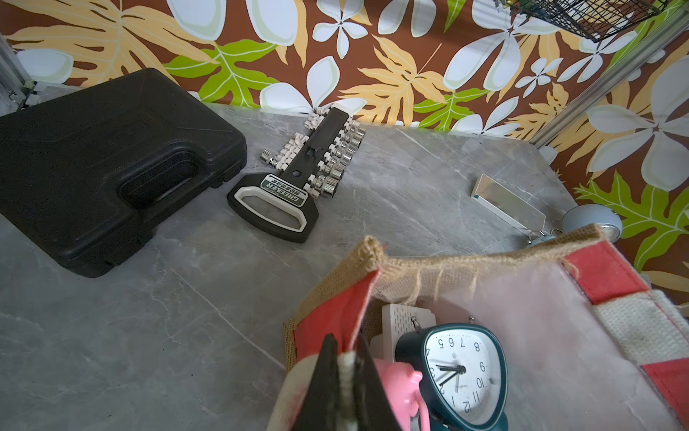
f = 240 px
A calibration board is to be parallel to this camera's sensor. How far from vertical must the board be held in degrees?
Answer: 54°
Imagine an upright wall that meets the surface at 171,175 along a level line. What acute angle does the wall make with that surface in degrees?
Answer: 15°
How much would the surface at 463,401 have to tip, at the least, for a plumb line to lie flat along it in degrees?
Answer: 88°
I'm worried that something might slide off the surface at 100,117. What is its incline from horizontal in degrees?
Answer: 1°
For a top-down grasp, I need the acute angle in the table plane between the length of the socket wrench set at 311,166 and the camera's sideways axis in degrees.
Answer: 68°
